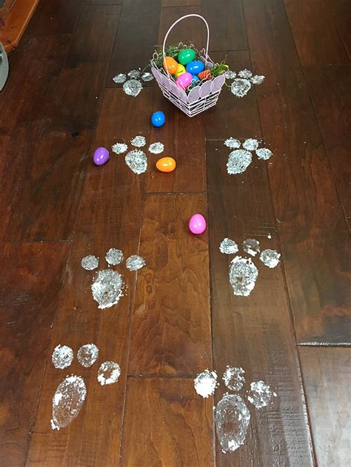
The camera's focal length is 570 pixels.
Operator: Give me the direct distance from the powdery paw print at column 75, row 383 to pixel column 199, row 165. Answer in meters.
Robot: 0.66 m.
Operator: Are the camera and the easter basket at column 196, row 92 less than 0.9 m apart? Write 1 for yes and 0 for no.
Robot: 0
Operator: Between the easter basket at column 196, row 92 and pixel column 101, row 148, how far is it? Answer in meters.
Robot: 0.30 m.
Operator: Which of pixel column 241, row 13 or the powdery paw print at column 75, row 383 is the shorter distance from the camera?
Robot: The powdery paw print at column 75, row 383.
Operator: How far from the camera would you say pixel column 101, row 148 is? Answer in meters.
Robot: 1.56 m.
Operator: How far is pixel column 241, row 13 located from pixel column 68, row 291? Answer in meters.
Robot: 1.23 m.
